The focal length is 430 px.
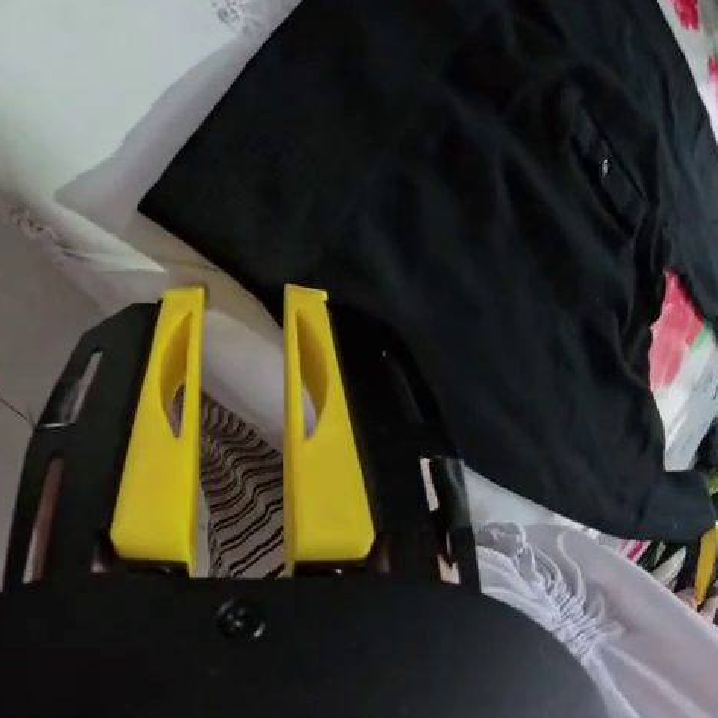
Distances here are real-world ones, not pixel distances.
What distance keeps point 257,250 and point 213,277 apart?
0.080 ft

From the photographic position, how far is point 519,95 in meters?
0.226

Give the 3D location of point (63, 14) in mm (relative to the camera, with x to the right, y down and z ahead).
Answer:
(-113, -138, 105)

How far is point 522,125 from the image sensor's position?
23.5 cm

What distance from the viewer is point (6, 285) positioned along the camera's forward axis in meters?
0.809

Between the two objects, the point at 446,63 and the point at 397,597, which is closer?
the point at 397,597

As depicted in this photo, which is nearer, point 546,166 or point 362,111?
point 362,111

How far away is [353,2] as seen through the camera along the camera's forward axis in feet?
0.534

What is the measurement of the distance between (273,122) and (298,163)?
0.022 m

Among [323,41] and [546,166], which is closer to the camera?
[323,41]

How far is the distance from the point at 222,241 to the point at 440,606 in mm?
164

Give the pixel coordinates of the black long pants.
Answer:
(489, 184)

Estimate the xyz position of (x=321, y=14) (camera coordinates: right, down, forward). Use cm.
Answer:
(-0.9, -16.0, 15.9)

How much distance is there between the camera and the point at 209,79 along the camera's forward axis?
5.89 inches

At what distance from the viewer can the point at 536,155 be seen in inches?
9.66

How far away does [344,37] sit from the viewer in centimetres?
16.8

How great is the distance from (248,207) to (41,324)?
1.038m

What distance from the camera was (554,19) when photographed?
0.718ft
